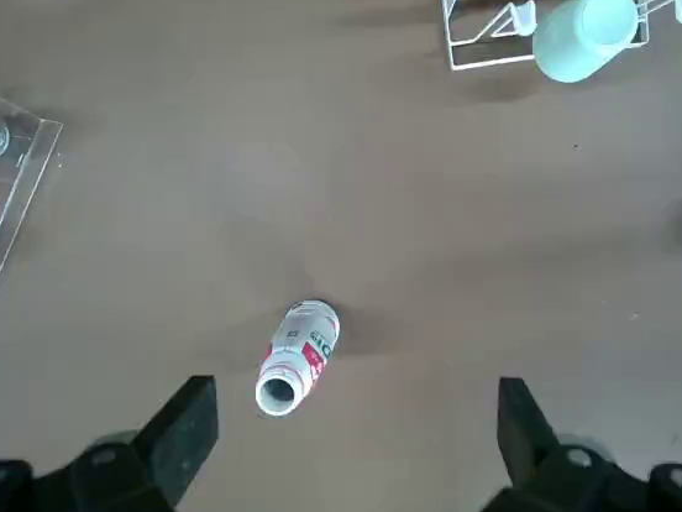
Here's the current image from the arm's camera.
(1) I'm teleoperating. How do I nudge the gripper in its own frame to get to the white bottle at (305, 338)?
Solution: Left: 0.075 m; down: 0.095 m; forward: 0.300 m.
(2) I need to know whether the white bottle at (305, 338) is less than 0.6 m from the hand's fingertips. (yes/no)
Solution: Yes.
